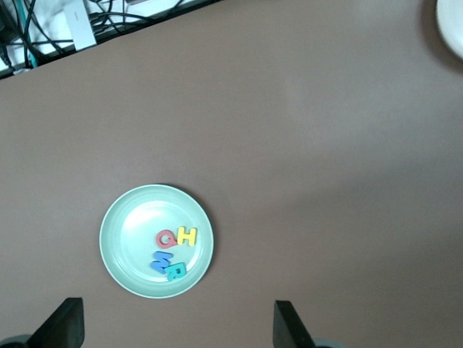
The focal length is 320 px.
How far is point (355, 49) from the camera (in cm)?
55.0
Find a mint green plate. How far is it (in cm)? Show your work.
Position in the image: (150, 209)
Edge pixels: (156, 184), (156, 298)
Size in the image = 298 - 184 = 114 px
Physical size ≈ 19.9 cm
Distance = focal length · physical size / size in the image = 320 · 19.9 / 114 = 55.9 cm
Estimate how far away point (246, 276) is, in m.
0.578
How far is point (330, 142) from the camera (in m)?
0.559
